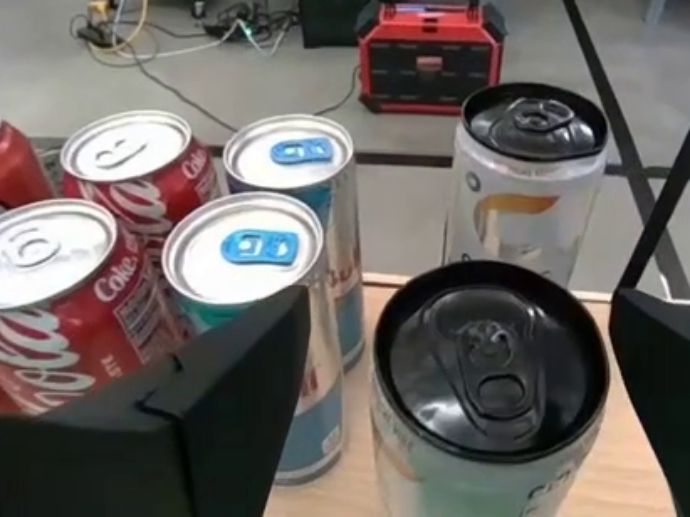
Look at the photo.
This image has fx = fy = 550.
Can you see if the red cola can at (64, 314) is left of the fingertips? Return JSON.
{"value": true}
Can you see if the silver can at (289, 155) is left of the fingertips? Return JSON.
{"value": true}
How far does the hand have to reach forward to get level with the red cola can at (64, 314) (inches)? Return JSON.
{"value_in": 2.3}
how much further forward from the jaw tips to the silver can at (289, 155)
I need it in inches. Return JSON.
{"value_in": 4.6}
